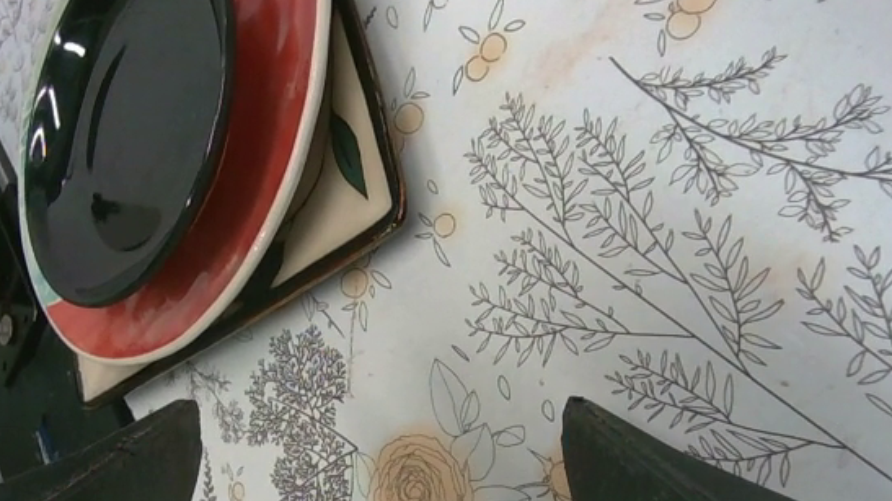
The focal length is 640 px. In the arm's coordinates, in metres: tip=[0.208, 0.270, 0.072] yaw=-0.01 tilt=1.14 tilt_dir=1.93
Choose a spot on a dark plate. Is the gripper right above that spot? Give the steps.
Dark plate: pixel (128, 121)
Where the gripper would land: (499, 417)
Offset right in the image ≈ -0.139 m
Offset up in the image ≈ 0.119 m
Image right, in the arm's axes = (cos(yaw), sin(yaw)) = (cos(-0.01), sin(-0.01)) = (1.000, -0.010)
Image up, in the arm's axes = (-sin(yaw), cos(yaw)) = (0.010, 1.000)
Move = offset right * image right + offset up * image up = -0.139 * (1.000, -0.010) + 0.119 * (0.010, 1.000) = (-0.138, 0.120) m
New position = tip + move = (0.208, 0.270) + (-0.138, 0.120) = (0.070, 0.390) m
Length of the move = sqrt((-0.138)^2 + 0.120^2) = 0.183 m
Lined up (within 0.02 m)? 0.183 >= 0.02, so no
